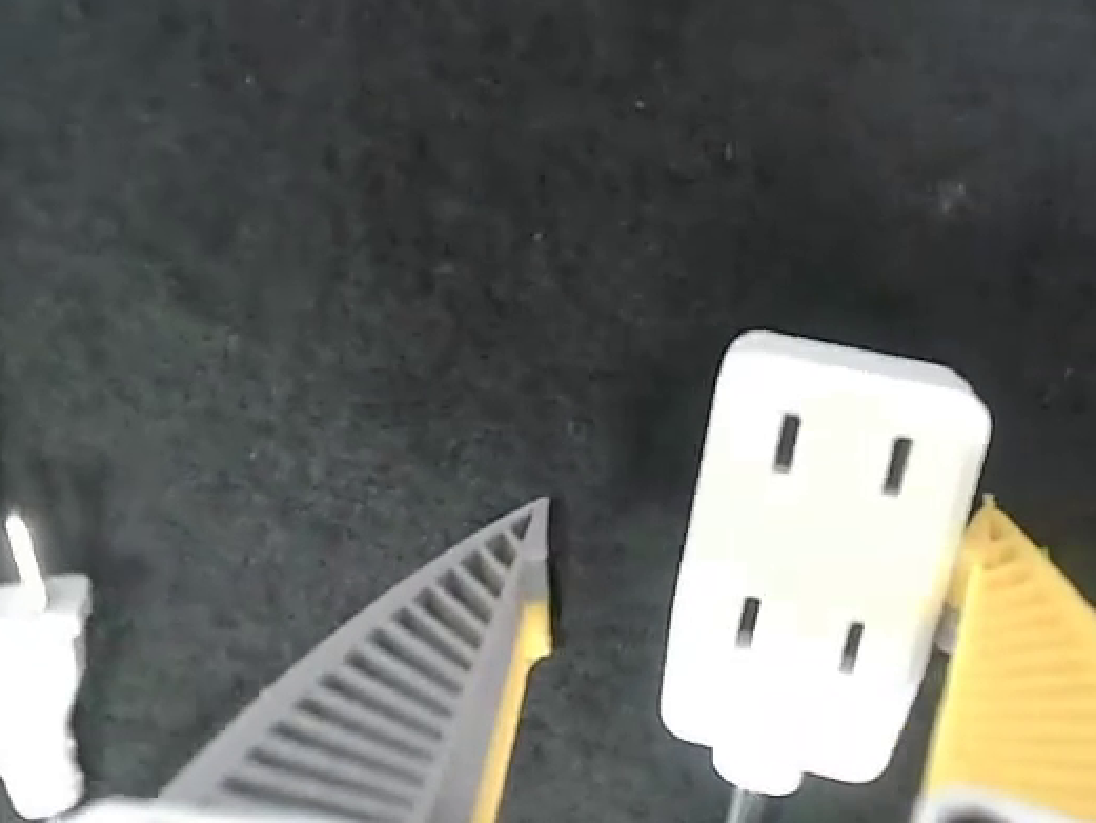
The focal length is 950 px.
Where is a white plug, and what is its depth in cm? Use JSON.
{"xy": [19, 697], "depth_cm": 15.1}
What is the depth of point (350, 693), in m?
0.091
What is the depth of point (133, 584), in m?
0.152
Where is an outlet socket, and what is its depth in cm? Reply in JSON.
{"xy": [831, 544], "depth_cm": 11.4}
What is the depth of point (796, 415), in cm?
11.3
